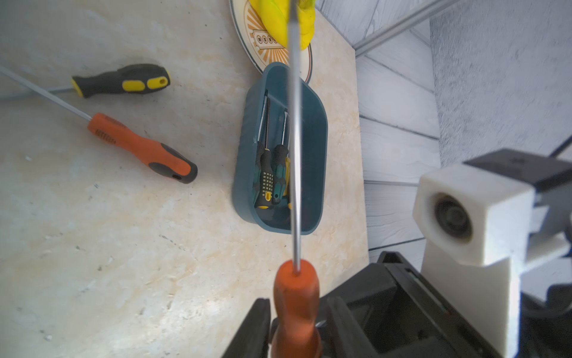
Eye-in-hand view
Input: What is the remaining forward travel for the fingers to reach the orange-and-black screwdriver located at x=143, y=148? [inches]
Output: ~5.5 in
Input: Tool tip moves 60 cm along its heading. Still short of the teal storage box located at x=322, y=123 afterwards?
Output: no
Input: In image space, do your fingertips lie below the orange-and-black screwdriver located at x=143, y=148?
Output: yes
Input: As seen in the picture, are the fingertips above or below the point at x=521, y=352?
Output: above
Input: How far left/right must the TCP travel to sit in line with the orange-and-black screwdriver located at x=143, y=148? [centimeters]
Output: left 15.3 cm
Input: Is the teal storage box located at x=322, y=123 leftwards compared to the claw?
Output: no
